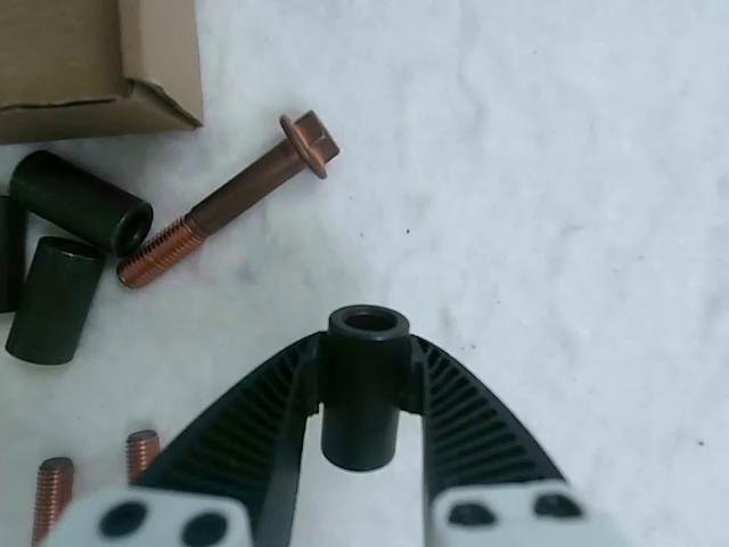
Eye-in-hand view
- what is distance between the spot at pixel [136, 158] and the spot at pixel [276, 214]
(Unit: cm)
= 4.6
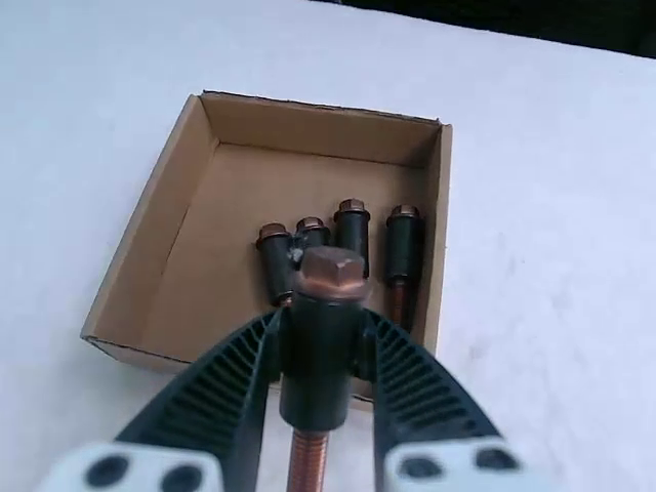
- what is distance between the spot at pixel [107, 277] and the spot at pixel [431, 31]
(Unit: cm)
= 30.4
